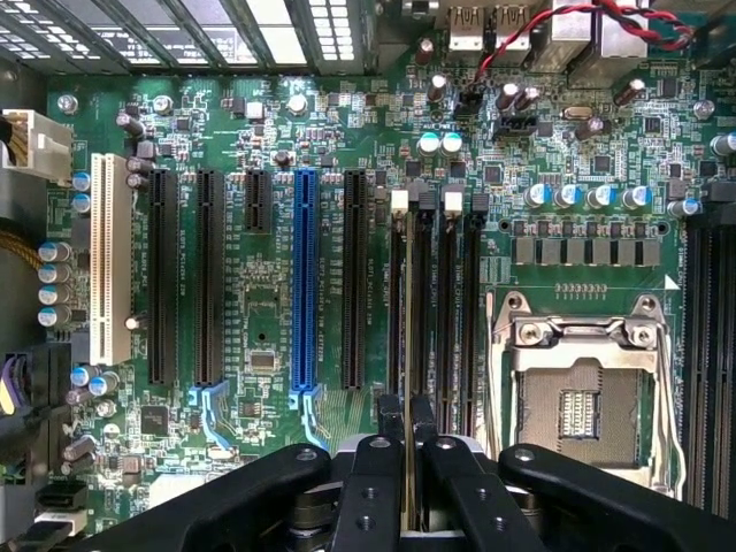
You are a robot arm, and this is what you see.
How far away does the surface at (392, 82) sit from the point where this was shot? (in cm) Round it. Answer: 19
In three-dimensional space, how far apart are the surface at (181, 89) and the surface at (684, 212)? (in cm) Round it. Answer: 22
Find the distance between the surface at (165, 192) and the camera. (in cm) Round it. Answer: 18
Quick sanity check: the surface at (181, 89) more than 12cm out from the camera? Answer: yes
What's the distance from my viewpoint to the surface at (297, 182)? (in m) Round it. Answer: 0.18
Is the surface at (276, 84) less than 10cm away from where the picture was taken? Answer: no
